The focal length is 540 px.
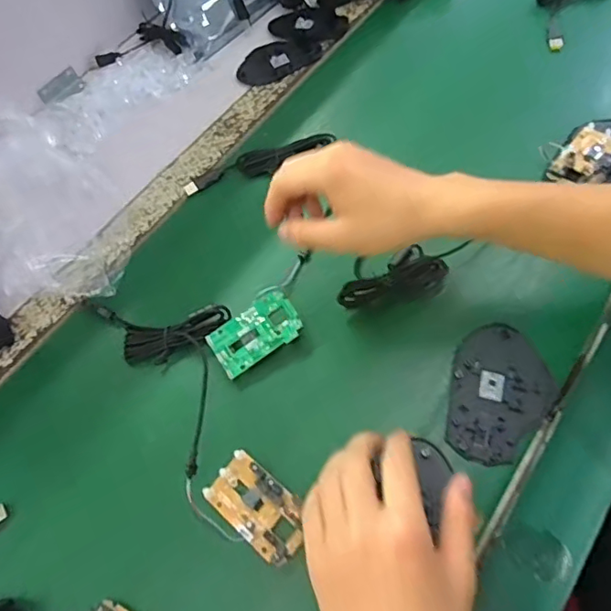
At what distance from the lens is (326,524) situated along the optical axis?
35.1 cm

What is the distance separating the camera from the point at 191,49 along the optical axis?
69.8cm

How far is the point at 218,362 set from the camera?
1.549ft

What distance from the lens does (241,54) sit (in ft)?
2.236

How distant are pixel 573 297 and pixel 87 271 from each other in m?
0.462

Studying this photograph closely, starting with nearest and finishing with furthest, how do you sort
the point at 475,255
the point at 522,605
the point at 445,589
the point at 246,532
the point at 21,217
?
the point at 445,589
the point at 522,605
the point at 246,532
the point at 475,255
the point at 21,217

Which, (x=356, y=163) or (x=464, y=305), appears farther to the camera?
(x=464, y=305)

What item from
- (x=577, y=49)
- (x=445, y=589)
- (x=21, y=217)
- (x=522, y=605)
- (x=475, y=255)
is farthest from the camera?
(x=577, y=49)

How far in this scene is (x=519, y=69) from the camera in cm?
69.8

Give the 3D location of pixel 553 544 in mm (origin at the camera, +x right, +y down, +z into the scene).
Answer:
(168, 159, 388)

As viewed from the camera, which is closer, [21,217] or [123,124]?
[21,217]

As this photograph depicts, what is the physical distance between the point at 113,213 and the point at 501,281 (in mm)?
407

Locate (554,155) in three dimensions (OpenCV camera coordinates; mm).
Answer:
(246, -150, 522)

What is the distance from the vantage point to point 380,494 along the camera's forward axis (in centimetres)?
35.0

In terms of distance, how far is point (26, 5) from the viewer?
0.809 meters

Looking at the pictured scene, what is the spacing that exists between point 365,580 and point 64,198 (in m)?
0.496

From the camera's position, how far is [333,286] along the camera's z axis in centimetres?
50.7

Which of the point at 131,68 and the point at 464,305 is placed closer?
the point at 464,305

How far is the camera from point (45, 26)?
84.0 centimetres

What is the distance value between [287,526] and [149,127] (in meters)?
0.477

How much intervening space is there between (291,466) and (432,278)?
206 millimetres

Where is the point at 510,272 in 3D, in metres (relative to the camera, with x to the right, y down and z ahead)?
(0.182, -0.032, 0.482)
